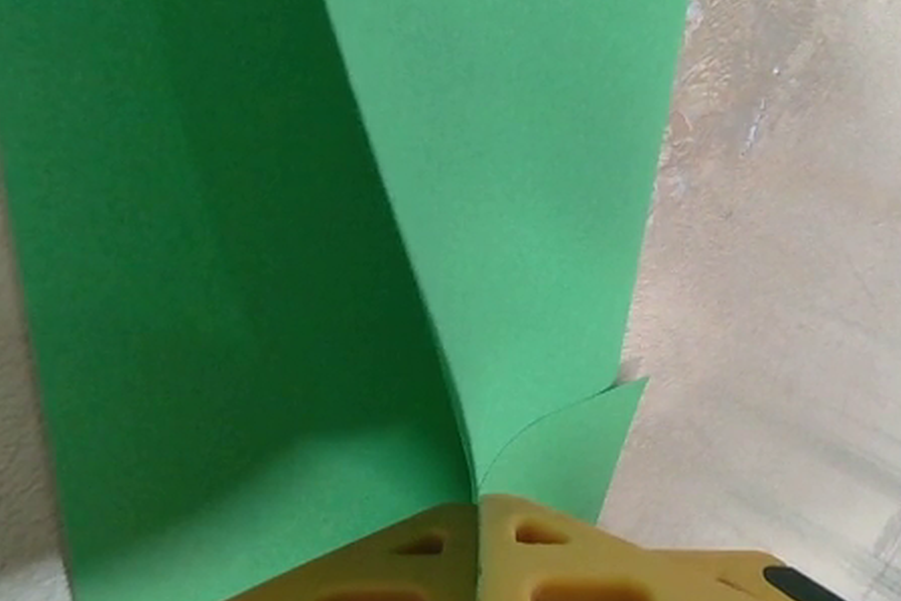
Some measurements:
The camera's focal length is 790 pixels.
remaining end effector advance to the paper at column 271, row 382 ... 7 millimetres
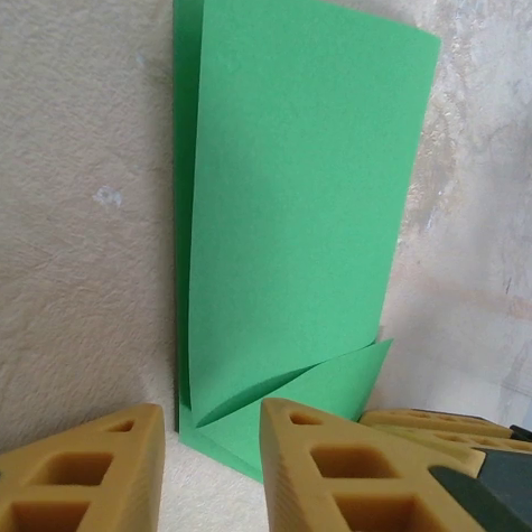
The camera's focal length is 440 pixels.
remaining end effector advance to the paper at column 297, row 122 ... 40 millimetres
